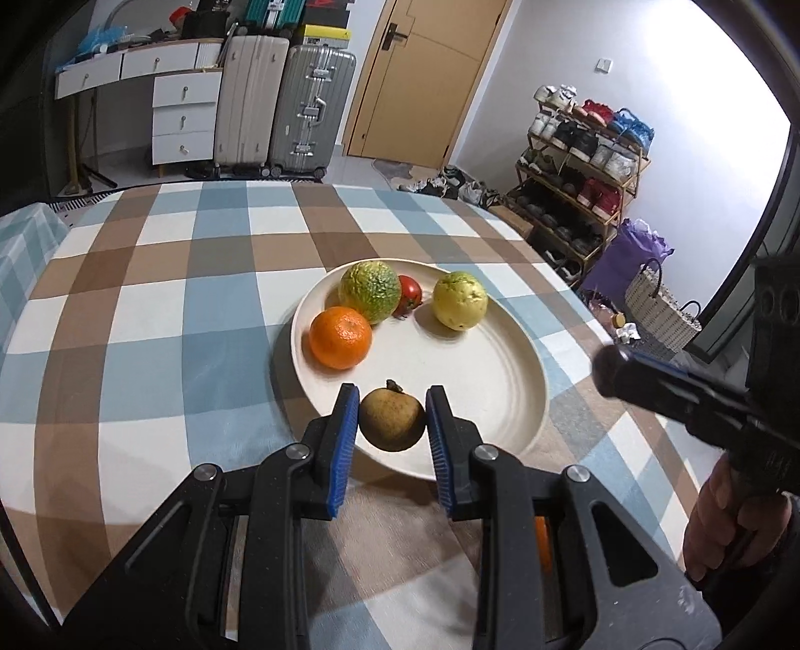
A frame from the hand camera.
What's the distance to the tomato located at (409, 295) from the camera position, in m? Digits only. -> 0.254
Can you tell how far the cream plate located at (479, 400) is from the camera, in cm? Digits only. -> 22.3
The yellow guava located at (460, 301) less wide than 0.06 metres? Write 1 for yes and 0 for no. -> 1
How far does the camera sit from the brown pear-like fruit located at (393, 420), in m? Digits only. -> 0.109
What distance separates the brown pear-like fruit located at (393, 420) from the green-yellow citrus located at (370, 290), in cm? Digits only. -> 12.3
